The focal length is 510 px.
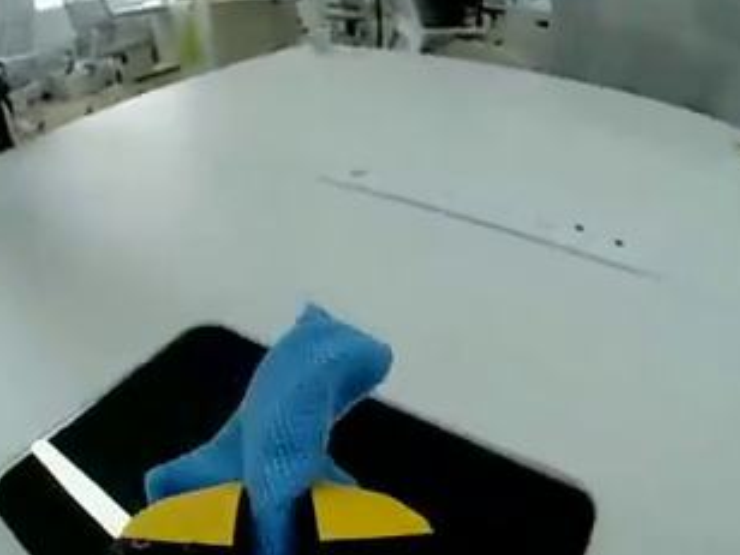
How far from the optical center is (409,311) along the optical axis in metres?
0.300

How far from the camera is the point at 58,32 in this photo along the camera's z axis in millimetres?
3781

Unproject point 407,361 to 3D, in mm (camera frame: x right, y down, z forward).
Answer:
(21, 44, 267)

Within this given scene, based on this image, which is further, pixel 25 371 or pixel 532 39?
pixel 532 39

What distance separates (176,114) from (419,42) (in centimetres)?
152.0

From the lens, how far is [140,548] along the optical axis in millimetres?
71

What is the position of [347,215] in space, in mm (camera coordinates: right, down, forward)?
(-17, -49, 396)

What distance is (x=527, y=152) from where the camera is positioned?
52.1 cm

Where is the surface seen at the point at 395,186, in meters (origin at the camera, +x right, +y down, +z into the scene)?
(0.023, -0.078, 0.436)

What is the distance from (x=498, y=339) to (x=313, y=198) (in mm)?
210

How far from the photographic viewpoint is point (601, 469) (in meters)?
0.209

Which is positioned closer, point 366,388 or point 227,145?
point 366,388

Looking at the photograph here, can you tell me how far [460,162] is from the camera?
489 mm

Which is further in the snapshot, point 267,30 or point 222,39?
point 267,30

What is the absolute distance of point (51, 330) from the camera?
0.269m

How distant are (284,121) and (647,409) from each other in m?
0.509

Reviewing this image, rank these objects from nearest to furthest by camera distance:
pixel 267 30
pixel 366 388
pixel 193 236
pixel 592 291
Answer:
pixel 366 388, pixel 592 291, pixel 193 236, pixel 267 30

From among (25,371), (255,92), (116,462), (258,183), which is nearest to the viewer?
(116,462)

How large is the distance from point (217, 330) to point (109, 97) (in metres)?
4.156

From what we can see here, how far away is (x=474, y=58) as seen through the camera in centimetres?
198.6

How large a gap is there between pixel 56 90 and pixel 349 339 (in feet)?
15.651

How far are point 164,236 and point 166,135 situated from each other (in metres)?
0.257

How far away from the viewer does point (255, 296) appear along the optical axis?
307 mm
